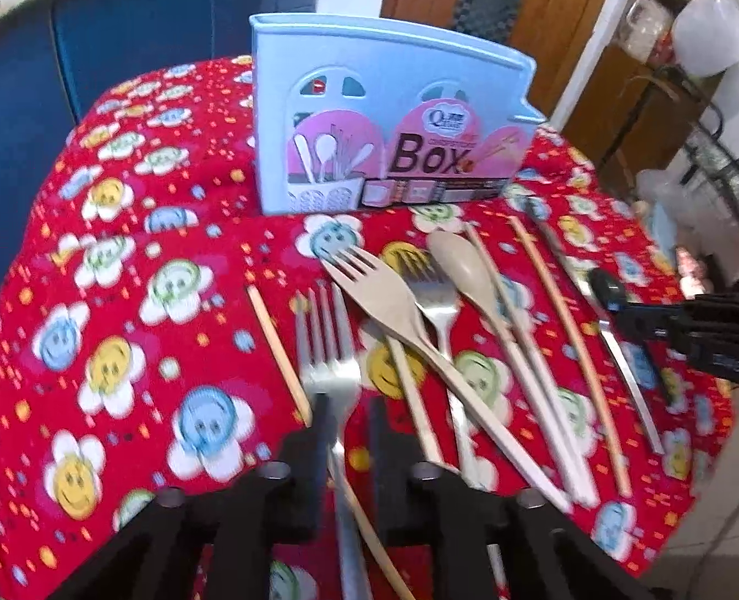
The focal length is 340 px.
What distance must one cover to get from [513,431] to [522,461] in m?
0.017

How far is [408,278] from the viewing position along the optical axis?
166 millimetres

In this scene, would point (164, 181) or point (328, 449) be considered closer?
point (328, 449)

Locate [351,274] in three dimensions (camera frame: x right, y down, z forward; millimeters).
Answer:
(-8, -12, 157)

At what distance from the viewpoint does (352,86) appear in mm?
138

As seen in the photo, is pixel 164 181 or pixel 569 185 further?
pixel 569 185

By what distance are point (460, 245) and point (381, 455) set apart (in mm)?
136

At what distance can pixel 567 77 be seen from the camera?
1067mm

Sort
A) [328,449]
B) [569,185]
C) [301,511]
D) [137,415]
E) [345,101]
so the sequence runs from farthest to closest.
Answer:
1. [569,185]
2. [345,101]
3. [137,415]
4. [328,449]
5. [301,511]

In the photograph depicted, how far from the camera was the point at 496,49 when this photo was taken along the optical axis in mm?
186

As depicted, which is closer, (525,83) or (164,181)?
(525,83)

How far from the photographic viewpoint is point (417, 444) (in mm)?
93

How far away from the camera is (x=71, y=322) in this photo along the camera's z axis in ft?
0.416

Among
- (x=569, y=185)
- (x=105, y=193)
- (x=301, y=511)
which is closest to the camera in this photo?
(x=301, y=511)

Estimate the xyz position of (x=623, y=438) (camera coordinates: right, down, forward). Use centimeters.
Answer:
(14.8, 7.7, 14.3)

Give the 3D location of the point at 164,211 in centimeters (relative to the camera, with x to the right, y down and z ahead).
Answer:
(-13.3, -6.0, 18.7)

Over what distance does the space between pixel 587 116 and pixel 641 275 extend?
126.6 cm

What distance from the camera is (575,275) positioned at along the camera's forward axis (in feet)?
0.668

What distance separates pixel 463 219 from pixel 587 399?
135 mm

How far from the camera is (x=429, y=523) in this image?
64mm

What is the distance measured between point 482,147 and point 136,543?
241mm

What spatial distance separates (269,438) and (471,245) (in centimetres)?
14.8

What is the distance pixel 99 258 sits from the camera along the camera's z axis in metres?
0.149
